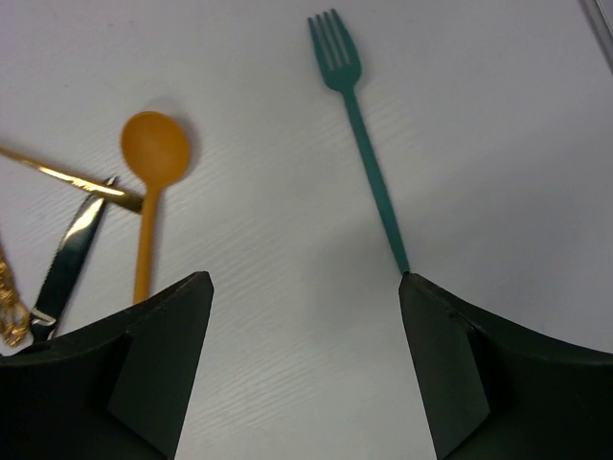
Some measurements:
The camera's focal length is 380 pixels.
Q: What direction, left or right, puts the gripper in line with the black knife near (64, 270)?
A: I'd say left.
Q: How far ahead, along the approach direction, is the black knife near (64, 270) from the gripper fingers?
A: 2.2in.
